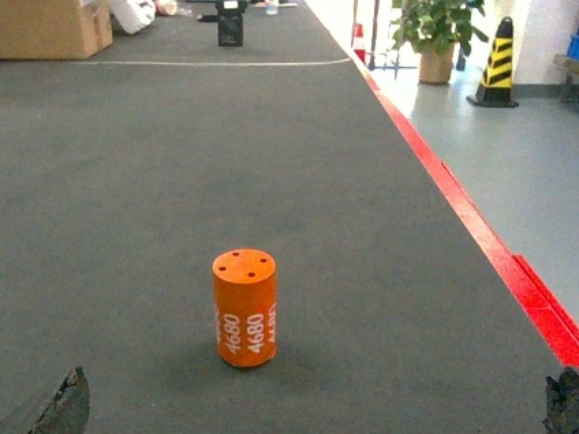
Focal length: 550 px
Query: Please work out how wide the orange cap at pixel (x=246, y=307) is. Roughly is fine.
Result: 4 centimetres wide.
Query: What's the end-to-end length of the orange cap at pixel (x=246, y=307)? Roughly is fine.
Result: Around 9 centimetres, longest side.
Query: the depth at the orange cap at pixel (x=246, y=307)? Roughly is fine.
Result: Roughly 37 centimetres.
